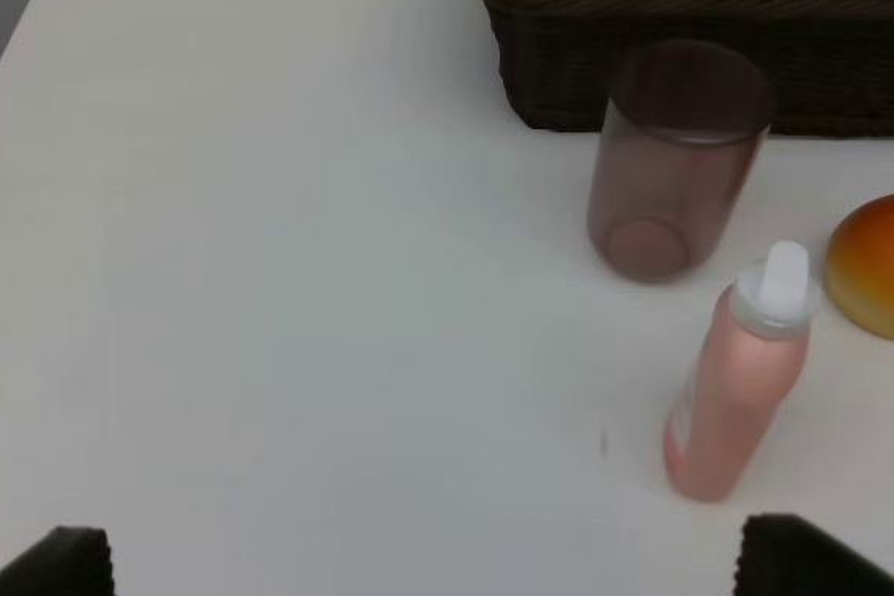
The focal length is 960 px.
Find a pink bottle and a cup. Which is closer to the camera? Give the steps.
Pink bottle: at (752, 358), depth: about 33.1 cm
Cup: at (692, 106), depth: about 40.0 cm
Compare the depths: 33.1 < 40.0
Answer: pink bottle
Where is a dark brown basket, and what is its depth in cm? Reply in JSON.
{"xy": [573, 0], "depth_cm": 45.1}
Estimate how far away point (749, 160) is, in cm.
40.2
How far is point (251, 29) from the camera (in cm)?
58.8
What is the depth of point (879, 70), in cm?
47.2
